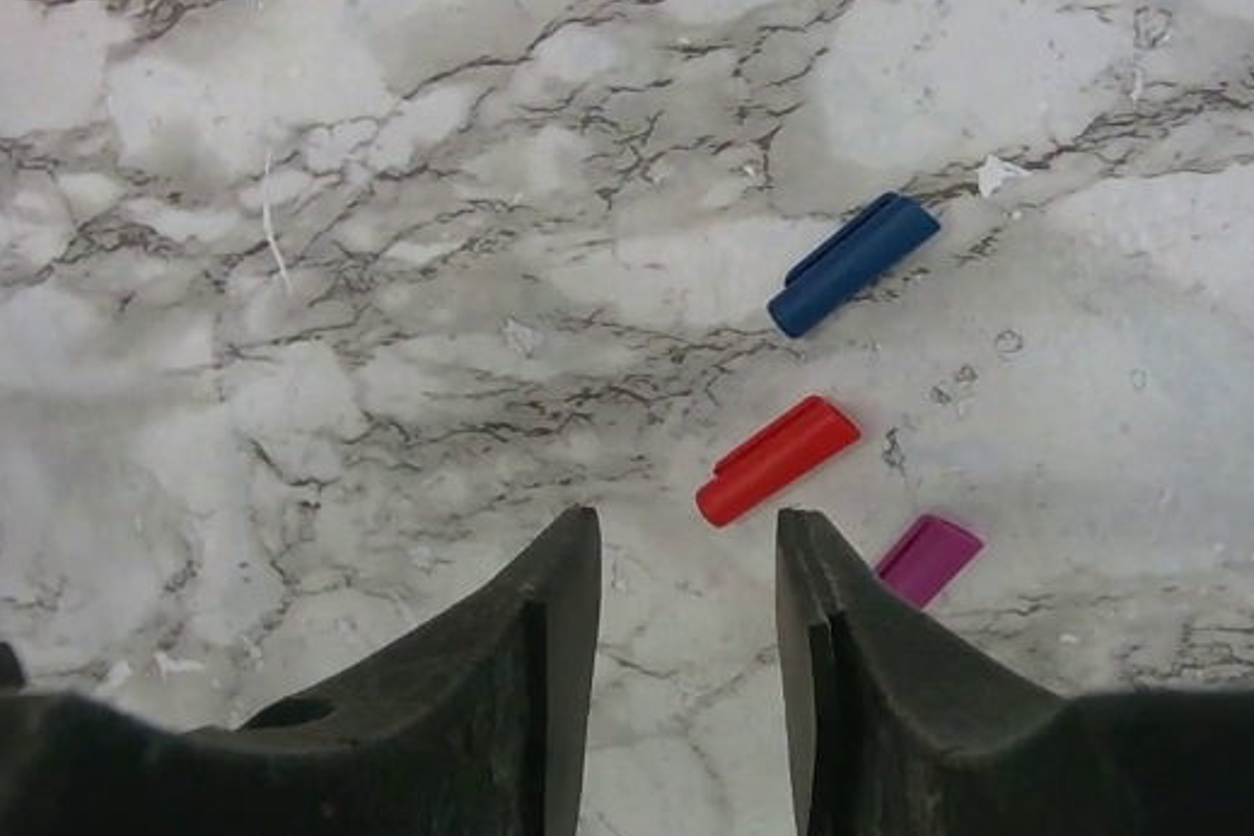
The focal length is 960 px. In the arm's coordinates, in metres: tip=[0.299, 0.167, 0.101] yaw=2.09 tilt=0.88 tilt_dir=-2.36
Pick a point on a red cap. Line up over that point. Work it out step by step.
Red cap: at (810, 431)
Where the gripper would land: (794, 475)
Error right in the picture ≈ 0.004 m
Error up in the picture ≈ 0.011 m
Picture right, in the arm's axes = (cos(yaw), sin(yaw)) = (cos(2.09), sin(2.09)) = (-0.496, 0.868)
Picture up, in the arm's axes = (-sin(yaw), cos(yaw)) = (-0.868, -0.496)
Move = error right * picture right + error up * picture up = 0.004 * (-0.496, 0.868) + 0.011 * (-0.868, -0.496) = (-0.012, -0.002) m
Target = tip + move = (0.299, 0.167) + (-0.012, -0.002) = (0.287, 0.165) m
Distance to move = sqrt((-0.012)^2 + (-0.002)^2) = 0.012 m
Lined up to begin with (within 0.02 m)? 0.012 < 0.02, so yes
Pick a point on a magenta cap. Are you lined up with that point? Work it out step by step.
Magenta cap: at (933, 549)
Where the gripper would land: (794, 475)
Error right in the picture ≈ 0.031 m
Error up in the picture ≈ -0.016 m
Picture right, in the arm's axes = (cos(yaw), sin(yaw)) = (cos(2.09), sin(2.09)) = (-0.496, 0.868)
Picture up, in the arm's axes = (-sin(yaw), cos(yaw)) = (-0.868, -0.496)
Move = error right * picture right + error up * picture up = 0.031 * (-0.496, 0.868) + (-0.016) * (-0.868, -0.496) = (-0.001, 0.035) m
Target = tip + move = (0.299, 0.167) + (-0.001, 0.035) = (0.298, 0.202) m
Distance to move = sqrt((-0.001)^2 + 0.035^2) = 0.035 m
Lined up (within 0.02 m)? 0.035 >= 0.02, so no
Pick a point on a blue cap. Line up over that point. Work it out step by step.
Blue cap: at (897, 223)
Where the gripper would land: (794, 475)
Error right in the picture ≈ 0.024 m
Error up in the picture ≈ 0.056 m
Picture right, in the arm's axes = (cos(yaw), sin(yaw)) = (cos(2.09), sin(2.09)) = (-0.496, 0.868)
Picture up, in the arm's axes = (-sin(yaw), cos(yaw)) = (-0.868, -0.496)
Move = error right * picture right + error up * picture up = 0.024 * (-0.496, 0.868) + 0.056 * (-0.868, -0.496) = (-0.061, -0.007) m
Target = tip + move = (0.299, 0.167) + (-0.061, -0.007) = (0.238, 0.160) m
Distance to move = sqrt((-0.061)^2 + (-0.007)^2) = 0.061 m
Lined up to begin with (within 0.02 m)? 0.061 >= 0.02, so no
